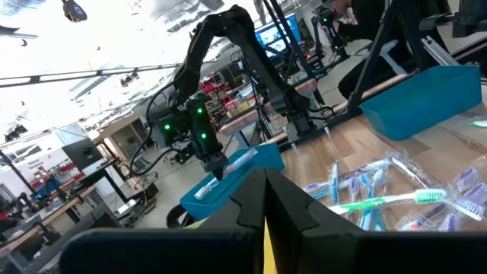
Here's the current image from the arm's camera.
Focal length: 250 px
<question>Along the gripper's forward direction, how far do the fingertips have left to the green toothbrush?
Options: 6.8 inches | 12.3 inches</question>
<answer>6.8 inches</answer>
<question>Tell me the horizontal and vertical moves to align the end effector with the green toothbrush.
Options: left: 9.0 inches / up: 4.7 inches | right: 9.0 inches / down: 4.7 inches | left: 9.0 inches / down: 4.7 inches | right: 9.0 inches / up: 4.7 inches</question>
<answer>right: 9.0 inches / down: 4.7 inches</answer>
